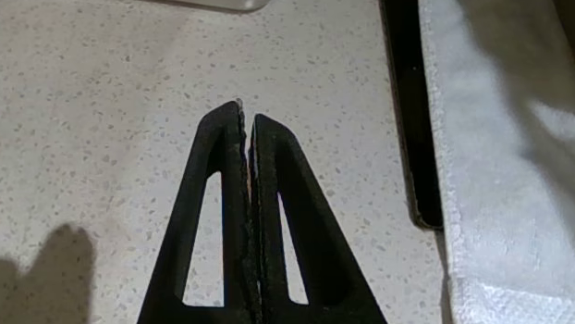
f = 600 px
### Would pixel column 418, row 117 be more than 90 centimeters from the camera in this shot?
Nope.

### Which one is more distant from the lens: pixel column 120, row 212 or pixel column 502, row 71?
Pixel column 502, row 71 is the more distant one.

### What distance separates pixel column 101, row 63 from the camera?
Approximately 36 centimeters.

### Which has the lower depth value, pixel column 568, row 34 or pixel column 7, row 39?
Pixel column 7, row 39, it seems.

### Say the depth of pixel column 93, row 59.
I'd say 36 centimeters.

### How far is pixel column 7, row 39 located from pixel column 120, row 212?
The distance is about 15 centimeters.

